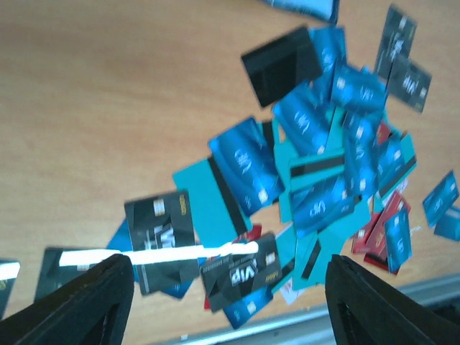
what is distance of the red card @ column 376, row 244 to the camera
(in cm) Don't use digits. Thirty-seven centimetres
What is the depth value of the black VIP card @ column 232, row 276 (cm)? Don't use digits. Twenty-eight centimetres
